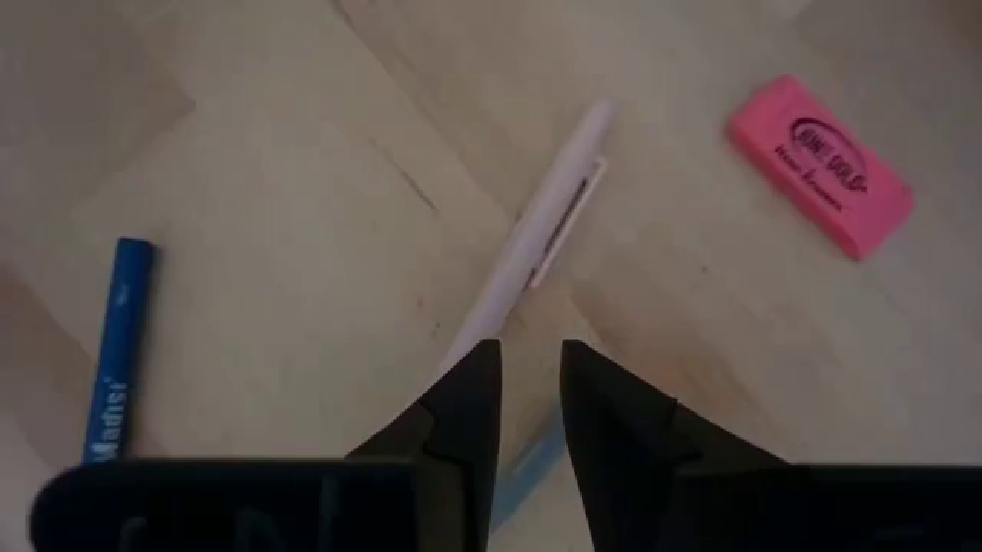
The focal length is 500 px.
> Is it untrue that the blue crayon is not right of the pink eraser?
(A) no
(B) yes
(A)
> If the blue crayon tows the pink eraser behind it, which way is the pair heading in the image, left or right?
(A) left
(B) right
(A)
